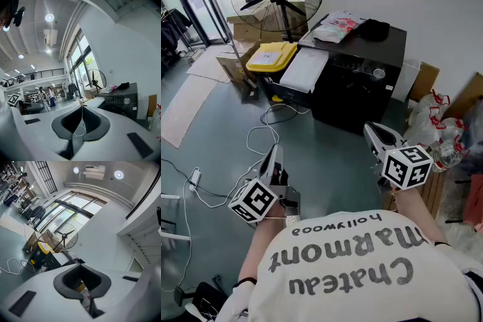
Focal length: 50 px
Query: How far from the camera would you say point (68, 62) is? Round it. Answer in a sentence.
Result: The depth of point (68, 62) is 17 ft.
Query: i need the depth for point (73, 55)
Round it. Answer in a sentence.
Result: From the lens, point (73, 55) is about 13 ft away.
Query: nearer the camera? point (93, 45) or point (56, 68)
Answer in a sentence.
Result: Of point (56, 68) and point (93, 45), the one nearer the lens is point (93, 45).
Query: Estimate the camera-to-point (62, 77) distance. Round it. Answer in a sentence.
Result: Point (62, 77) sits 18 ft from the camera.
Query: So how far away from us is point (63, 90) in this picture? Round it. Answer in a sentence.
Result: Looking through the camera, point (63, 90) is about 18 ft away.
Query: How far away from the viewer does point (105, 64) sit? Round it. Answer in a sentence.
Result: From the lens, point (105, 64) is about 4 ft away.
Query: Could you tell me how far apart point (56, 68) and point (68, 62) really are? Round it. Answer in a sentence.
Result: The distance from point (56, 68) to point (68, 62) is 5 ft.
